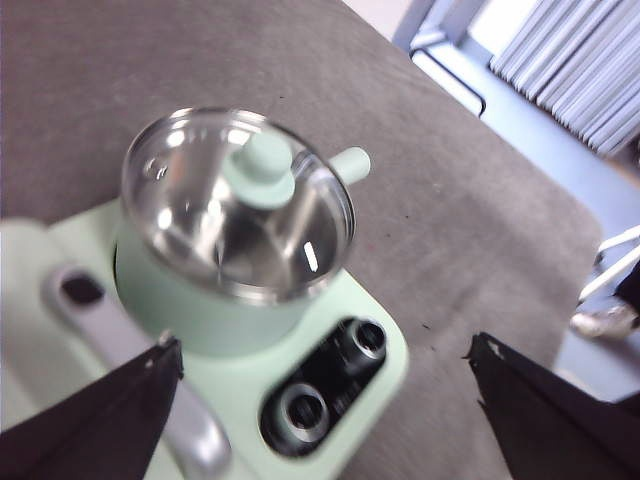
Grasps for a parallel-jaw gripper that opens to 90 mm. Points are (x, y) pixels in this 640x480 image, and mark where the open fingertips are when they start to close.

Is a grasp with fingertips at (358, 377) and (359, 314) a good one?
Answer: Yes

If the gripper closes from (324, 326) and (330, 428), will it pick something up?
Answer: No

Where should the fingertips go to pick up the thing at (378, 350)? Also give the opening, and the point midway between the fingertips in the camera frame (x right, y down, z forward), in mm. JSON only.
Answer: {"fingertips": [[361, 315], [362, 378]], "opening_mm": 57, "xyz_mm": [28, 85, 369]}

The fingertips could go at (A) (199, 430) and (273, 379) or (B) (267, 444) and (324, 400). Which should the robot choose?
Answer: B

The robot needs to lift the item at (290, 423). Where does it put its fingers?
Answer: [[256, 435], [330, 405]]

